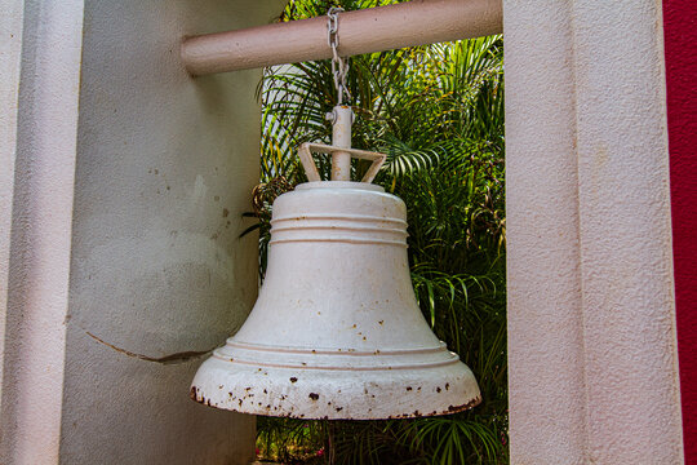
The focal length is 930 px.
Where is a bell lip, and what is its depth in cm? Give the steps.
Pixel: (334, 392)
Endpoints: (192, 389), (479, 394)
Apparent span = sqrt((479 - 192)**2 + (394 - 389)**2) = 287 px
Real span ~ 45.1 cm
Depth = focal length * real span / apparent span = 930 * 45.1 / 287 = 146.1 cm
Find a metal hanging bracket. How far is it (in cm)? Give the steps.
Pixel: (331, 150)
Endpoints: (298, 155), (383, 163)
Apparent span = sqrt((383 - 298)**2 + (163 - 155)**2) = 85 px
Real span ~ 15.1 cm
Depth = focal length * real span / apparent span = 930 * 15.1 / 85 = 165.2 cm
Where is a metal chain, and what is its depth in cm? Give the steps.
Pixel: (336, 58)
Endpoints: (331, 8), (342, 102)
Apparent span = sqrt((342 - 331)**2 + (102 - 8)**2) = 95 px
Real span ~ 18.2 cm
Depth = focal length * real span / apparent span = 930 * 18.2 / 95 = 178.2 cm
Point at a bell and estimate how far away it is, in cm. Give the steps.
Pixel: (336, 318)
Endpoints: (333, 147), (336, 416)
Apparent span = sqrt((336 - 333)**2 + (416 - 147)**2) = 269 px
Real span ~ 44.8 cm
Depth = focal length * real span / apparent span = 930 * 44.8 / 269 = 154.9 cm
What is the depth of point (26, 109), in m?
1.748
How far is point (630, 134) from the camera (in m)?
1.372
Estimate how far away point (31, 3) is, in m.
1.768
